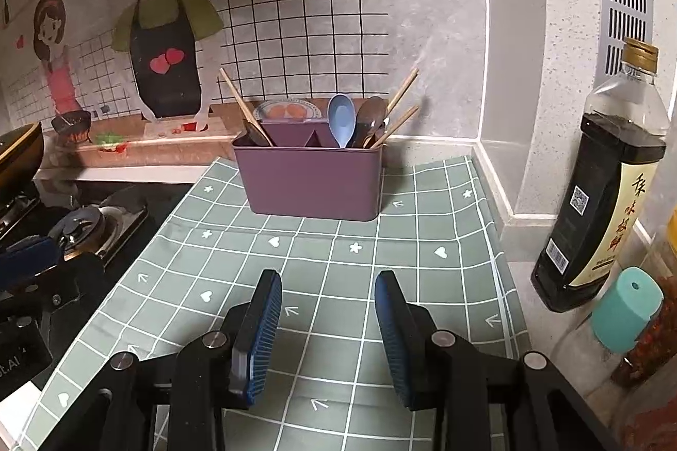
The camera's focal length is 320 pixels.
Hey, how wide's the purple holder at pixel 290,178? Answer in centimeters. My estimate is 18 cm.
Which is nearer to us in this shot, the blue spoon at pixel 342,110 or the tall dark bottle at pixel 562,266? The closer one is the tall dark bottle.
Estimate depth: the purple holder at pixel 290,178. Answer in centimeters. The camera is 39 cm from the purple holder at pixel 290,178.
